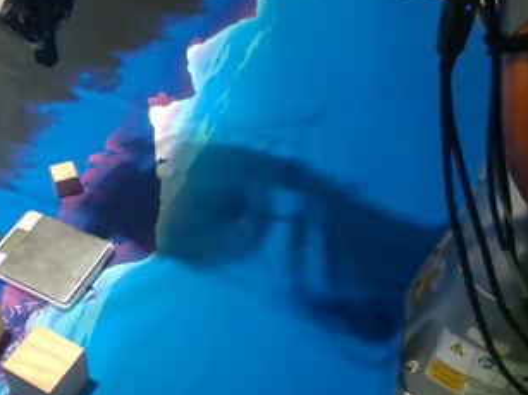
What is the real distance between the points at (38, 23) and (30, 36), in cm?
1.7
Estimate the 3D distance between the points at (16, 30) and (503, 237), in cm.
48.1
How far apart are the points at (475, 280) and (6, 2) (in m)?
0.495
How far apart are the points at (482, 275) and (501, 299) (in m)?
0.025
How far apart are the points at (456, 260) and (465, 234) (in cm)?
2.4
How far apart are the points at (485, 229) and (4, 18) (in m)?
0.474
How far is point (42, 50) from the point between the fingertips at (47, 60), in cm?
2.7
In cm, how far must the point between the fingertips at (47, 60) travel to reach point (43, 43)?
3.1
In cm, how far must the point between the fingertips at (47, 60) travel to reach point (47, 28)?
4.9
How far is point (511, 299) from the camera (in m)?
0.662
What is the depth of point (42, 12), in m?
0.780
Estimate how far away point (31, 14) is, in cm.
78.6
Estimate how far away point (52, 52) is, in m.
0.838
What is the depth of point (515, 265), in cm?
66.0
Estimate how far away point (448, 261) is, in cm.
71.1
